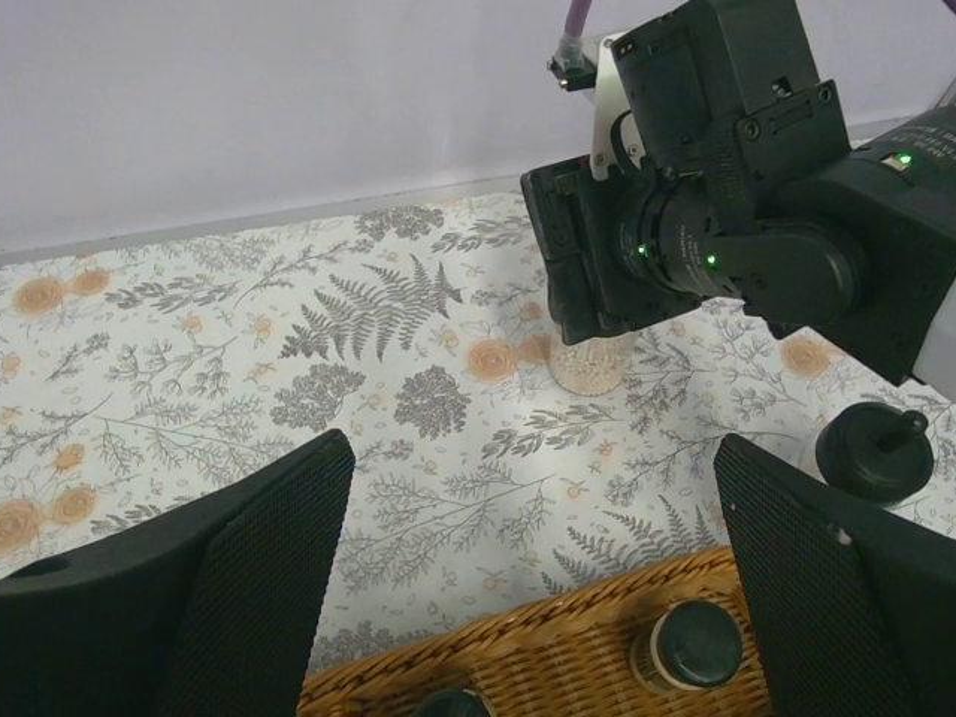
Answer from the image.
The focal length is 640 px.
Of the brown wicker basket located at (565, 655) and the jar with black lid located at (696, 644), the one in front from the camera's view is the jar with black lid.
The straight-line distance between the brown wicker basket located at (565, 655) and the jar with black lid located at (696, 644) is 4.9 in.
